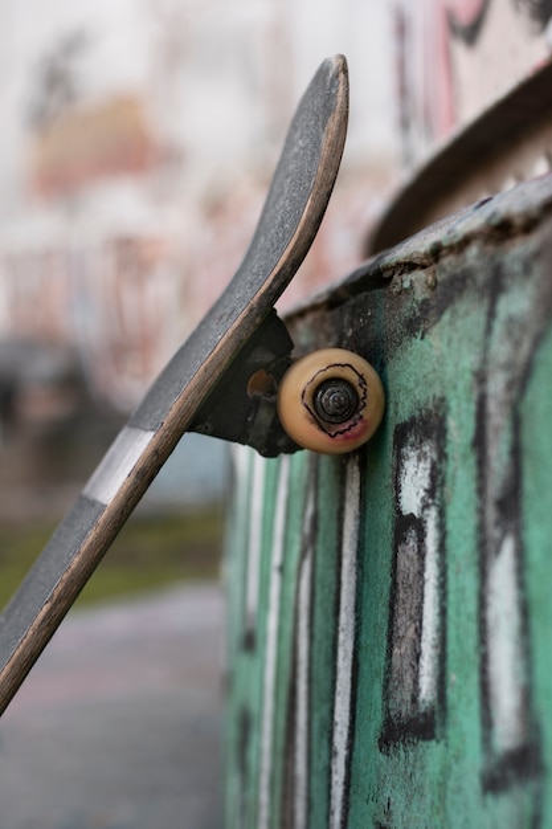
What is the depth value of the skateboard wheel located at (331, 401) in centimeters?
around 80.2 cm

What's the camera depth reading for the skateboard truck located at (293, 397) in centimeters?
around 80.9 cm

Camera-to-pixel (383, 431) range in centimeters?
around 82.3 cm

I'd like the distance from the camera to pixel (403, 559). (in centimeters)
around 79.4 cm

